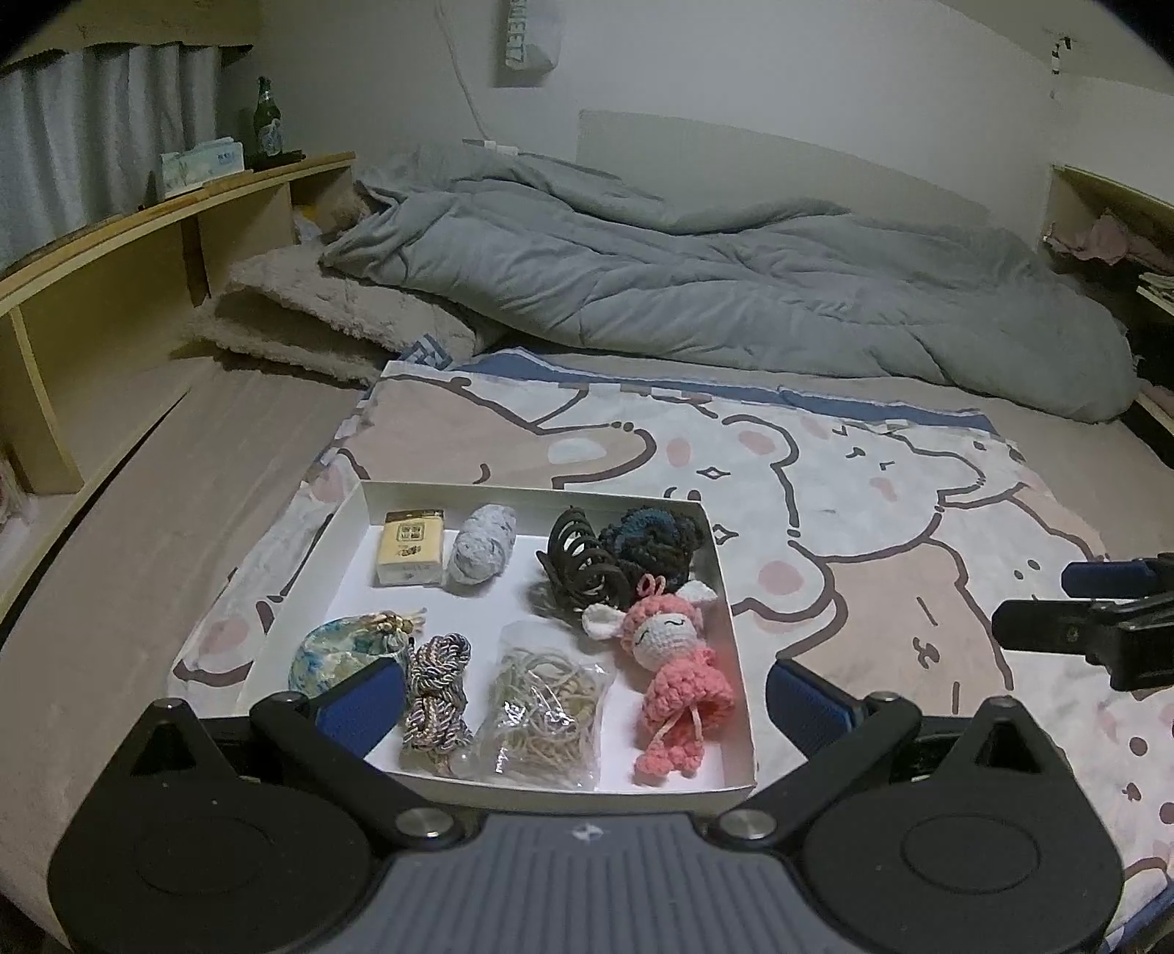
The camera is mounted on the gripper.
The width across the grey yarn roll works out to 1.9 in.
The grey yarn roll has a depth from the camera of 16.8 in.
The blue patterned pouch and the yellow card box differ in depth, and the closer of them is the blue patterned pouch.
In this photo, of the pink crochet doll and the dark scrunchie, the one closer to the camera is the pink crochet doll.
A ruler laid along the grey yarn roll would read about 2.8 in.
The grey yarn roll near (481, 543) and the pink crochet doll near (676, 674) sit about 7.3 in from each other.
